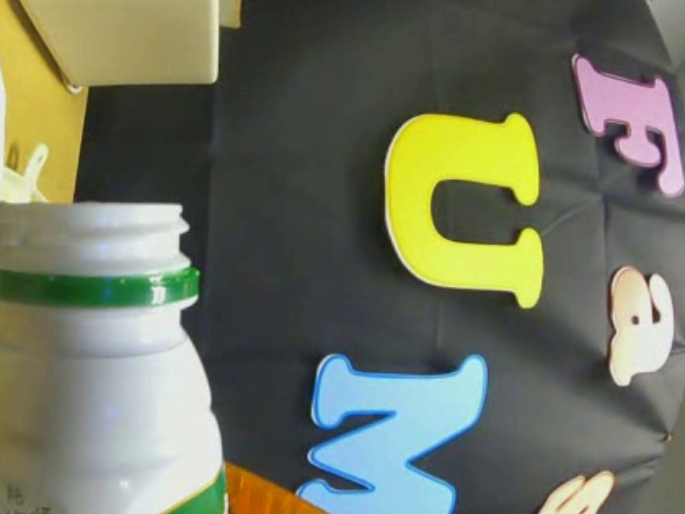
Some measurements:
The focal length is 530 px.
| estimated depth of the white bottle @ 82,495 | 6.9 cm. |
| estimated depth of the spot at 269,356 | 69.1 cm. |
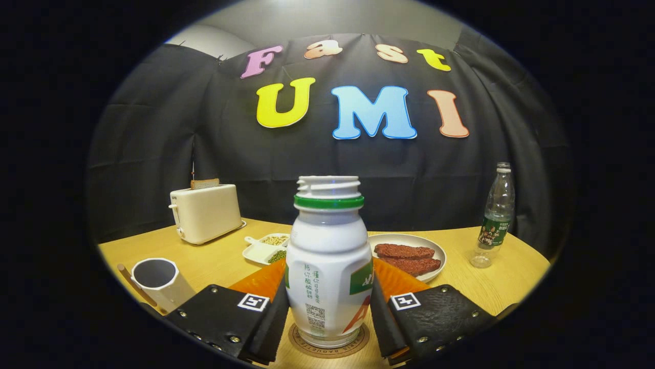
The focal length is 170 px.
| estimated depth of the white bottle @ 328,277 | 7.7 cm. |
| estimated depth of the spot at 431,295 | 6.1 cm. |
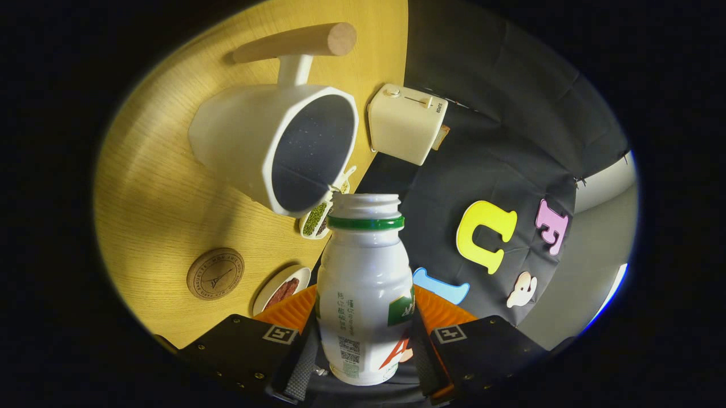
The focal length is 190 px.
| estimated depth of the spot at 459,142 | 73.6 cm. |
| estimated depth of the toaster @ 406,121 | 33.8 cm. |
